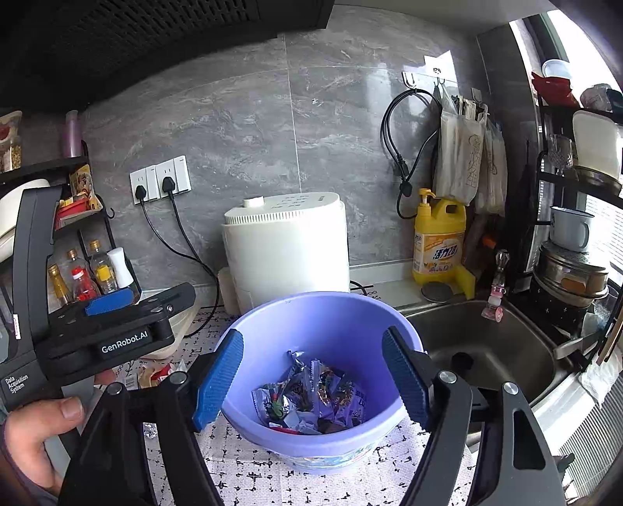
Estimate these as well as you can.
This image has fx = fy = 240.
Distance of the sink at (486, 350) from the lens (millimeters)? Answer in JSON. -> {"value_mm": 463}
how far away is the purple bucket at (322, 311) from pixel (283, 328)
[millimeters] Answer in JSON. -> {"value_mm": 54}
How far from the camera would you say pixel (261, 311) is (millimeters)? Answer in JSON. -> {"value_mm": 272}
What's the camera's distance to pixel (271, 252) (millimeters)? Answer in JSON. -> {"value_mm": 336}
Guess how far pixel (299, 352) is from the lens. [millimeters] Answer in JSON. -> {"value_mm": 309}
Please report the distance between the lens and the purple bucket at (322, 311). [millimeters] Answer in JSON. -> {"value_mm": 295}
